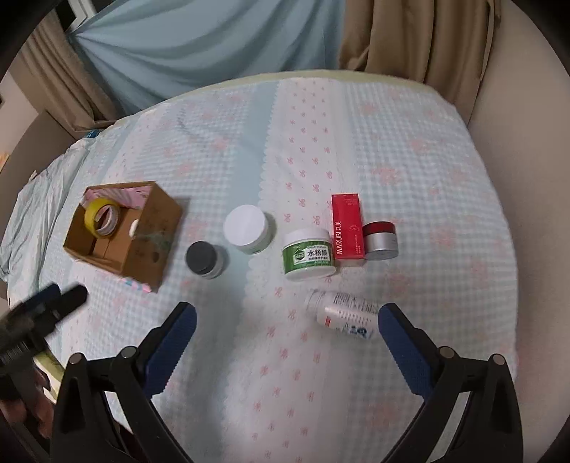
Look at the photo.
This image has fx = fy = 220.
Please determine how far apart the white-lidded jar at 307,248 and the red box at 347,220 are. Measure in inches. 2.9 inches
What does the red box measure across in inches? 1.6 inches
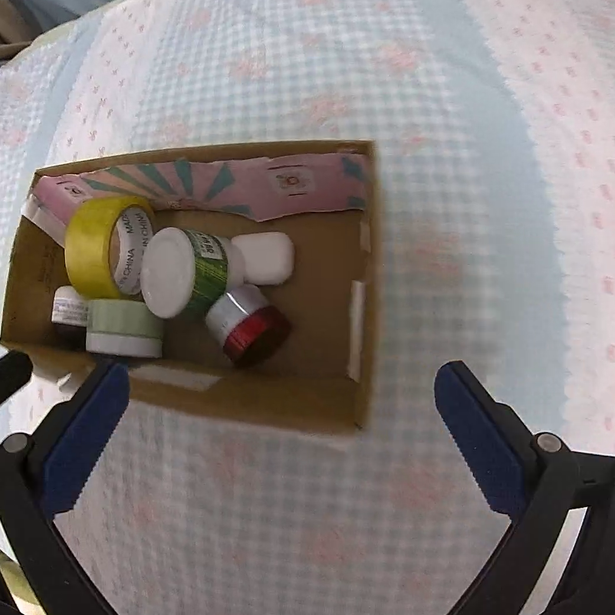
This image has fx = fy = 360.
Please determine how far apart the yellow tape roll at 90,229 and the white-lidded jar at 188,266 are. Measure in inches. 3.6 inches
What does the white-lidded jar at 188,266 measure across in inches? 3.1 inches
